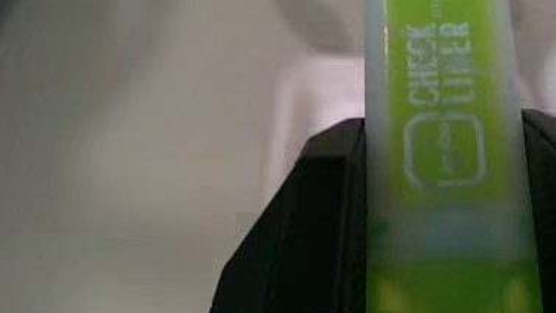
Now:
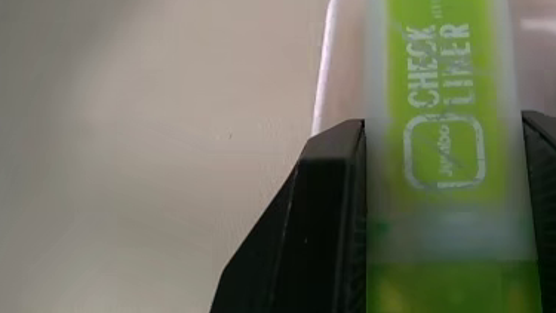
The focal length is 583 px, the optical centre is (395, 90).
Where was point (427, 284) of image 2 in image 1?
moved
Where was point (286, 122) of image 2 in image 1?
[250, 173]
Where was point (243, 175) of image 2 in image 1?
[218, 211]
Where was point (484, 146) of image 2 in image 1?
moved
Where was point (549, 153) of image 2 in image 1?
on the gripper
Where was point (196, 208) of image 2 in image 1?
[183, 235]
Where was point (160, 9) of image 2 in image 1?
[147, 90]
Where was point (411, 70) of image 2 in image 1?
moved
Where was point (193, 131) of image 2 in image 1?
[178, 180]
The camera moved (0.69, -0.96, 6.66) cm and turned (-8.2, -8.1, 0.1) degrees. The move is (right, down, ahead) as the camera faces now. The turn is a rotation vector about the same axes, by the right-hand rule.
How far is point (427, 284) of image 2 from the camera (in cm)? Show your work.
Match in image 1: it moved, so can't triangulate
Depth by eye ≈ 8.1 cm
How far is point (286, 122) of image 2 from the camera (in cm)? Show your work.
Match in image 1: (250, 173)
Lens distortion: small
Corrected for the turn = (250, 173) rotated by (8.2, 8.1, -0.1) degrees = (336, 88)
Disparity in x = 336 - 286 = 50 px
Pixels from centre = 336 - 395 = -59 px
Depth = (focal length × move right - pixels from centre × move ahead) / disparity = (583 × 0.69 - (-59) × 6.66) / 50 = (402.27 - (-392.94)) / 50 = 795.21 / 50 = 15.9 cm
